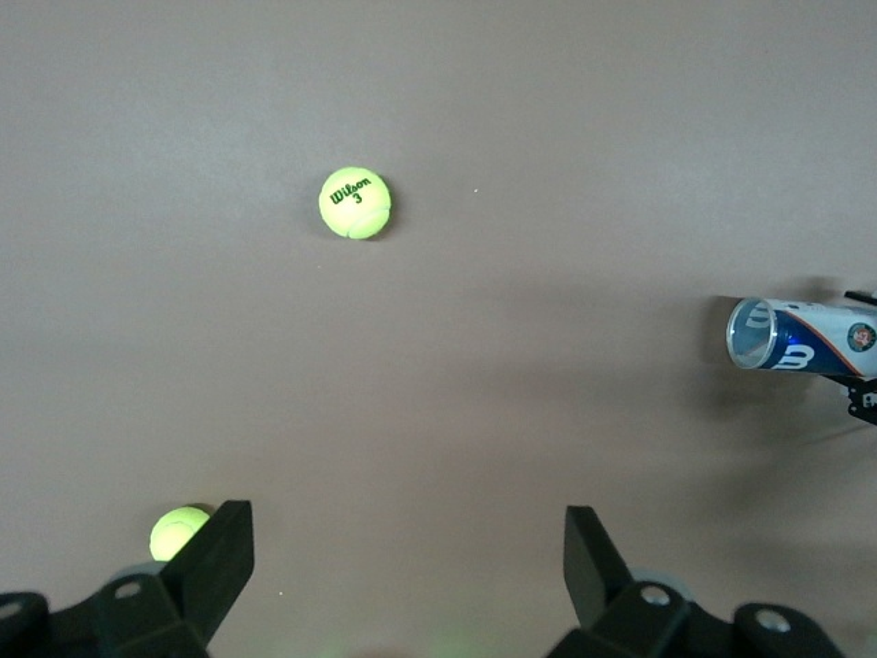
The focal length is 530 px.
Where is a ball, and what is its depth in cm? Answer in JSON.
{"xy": [354, 195], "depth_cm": 49.3}
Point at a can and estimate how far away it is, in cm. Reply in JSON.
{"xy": [774, 335], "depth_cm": 49.9}
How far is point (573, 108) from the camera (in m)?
0.539
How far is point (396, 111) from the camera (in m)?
0.536
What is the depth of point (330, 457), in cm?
61.3
